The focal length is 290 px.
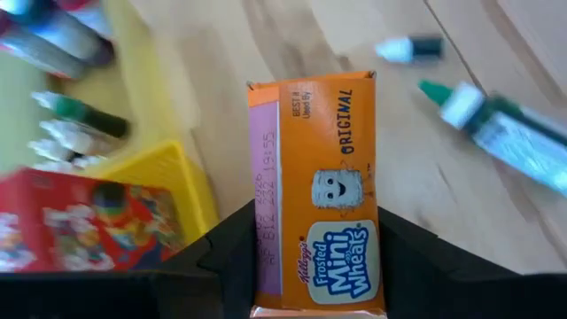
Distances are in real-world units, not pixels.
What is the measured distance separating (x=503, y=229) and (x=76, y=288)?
240mm

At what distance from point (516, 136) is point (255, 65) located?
0.20 m

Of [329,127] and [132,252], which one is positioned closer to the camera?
[329,127]

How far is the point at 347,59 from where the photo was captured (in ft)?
0.80

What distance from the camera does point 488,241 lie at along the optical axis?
0.644 feet

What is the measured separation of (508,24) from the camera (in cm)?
22.0

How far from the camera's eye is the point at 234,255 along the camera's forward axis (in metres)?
0.07

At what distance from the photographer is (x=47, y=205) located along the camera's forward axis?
0.14 metres

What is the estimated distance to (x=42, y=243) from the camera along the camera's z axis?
0.435 ft

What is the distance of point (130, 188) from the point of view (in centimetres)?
20.5

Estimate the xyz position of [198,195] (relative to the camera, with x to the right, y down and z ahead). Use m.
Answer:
(-0.059, 0.022, 0.191)

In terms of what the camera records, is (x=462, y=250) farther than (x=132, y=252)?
No

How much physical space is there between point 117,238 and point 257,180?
0.13 meters

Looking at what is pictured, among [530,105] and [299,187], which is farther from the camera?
[530,105]

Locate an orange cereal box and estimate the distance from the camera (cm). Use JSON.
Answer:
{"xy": [316, 191], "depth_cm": 8.0}

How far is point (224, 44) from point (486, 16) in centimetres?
22.3

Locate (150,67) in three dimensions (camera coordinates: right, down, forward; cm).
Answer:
(-12.3, -8.6, 25.9)

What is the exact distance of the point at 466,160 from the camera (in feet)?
0.69
